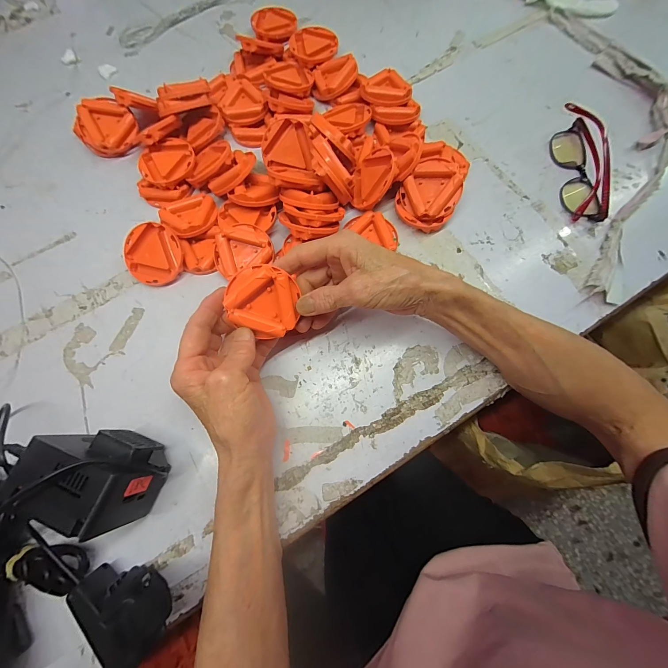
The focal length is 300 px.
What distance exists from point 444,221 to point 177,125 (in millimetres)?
336

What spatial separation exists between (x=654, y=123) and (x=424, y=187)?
0.314 meters

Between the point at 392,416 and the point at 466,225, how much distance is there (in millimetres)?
228

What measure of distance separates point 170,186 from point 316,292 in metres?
0.242

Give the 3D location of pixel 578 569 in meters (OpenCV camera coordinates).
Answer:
(0.751, 0.723, 0.918)

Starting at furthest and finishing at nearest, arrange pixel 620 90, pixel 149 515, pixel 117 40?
1. pixel 117 40
2. pixel 620 90
3. pixel 149 515

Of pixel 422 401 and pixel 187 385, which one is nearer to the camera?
pixel 187 385

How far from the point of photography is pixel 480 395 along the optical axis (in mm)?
285

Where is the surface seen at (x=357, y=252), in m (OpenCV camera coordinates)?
(0.018, -0.063, 0.233)

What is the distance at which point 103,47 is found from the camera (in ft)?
1.453

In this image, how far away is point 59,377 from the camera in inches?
11.83

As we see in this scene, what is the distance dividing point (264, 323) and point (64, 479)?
17.3cm

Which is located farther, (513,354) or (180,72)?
(180,72)

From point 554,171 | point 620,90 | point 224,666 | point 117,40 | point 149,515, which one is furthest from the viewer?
point 117,40

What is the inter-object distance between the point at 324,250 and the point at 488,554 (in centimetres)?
44.1

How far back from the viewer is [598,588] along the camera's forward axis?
891 millimetres

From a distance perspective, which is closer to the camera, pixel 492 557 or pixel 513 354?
pixel 513 354

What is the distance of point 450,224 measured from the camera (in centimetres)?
33.7

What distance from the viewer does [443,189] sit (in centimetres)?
31.3

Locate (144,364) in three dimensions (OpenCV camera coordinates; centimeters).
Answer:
(-19.1, 3.1, 30.3)

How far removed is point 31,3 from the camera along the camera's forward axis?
47.3 centimetres

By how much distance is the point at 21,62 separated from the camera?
0.439 meters

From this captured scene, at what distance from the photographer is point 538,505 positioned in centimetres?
97.3
